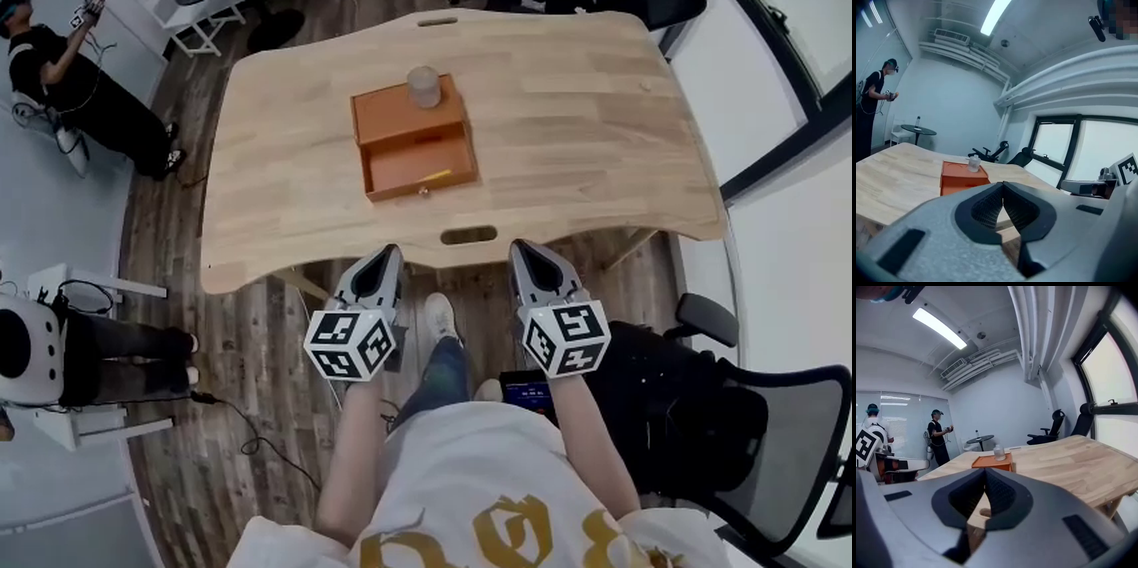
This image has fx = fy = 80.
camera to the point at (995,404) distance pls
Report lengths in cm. 249
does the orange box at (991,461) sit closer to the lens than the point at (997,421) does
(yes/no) yes
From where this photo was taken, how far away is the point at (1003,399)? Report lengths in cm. 240
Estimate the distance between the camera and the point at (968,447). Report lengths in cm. 262
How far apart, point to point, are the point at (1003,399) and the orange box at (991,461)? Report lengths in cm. 217
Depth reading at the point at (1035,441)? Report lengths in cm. 160
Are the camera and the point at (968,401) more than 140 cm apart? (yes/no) yes
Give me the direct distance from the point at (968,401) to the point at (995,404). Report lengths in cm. 96
